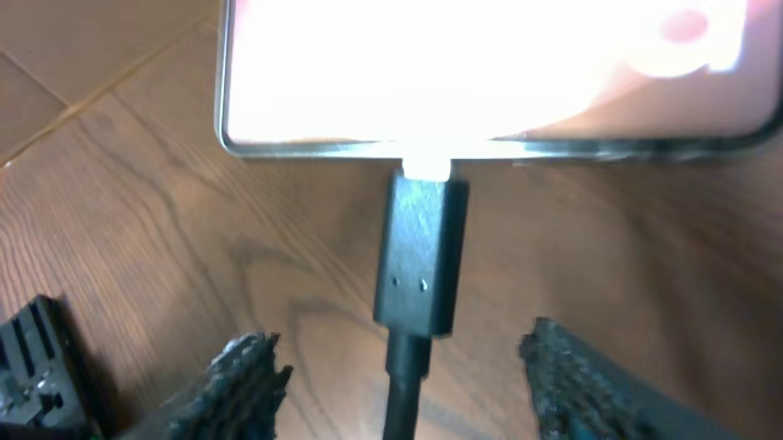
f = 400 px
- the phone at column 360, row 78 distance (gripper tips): 7 cm
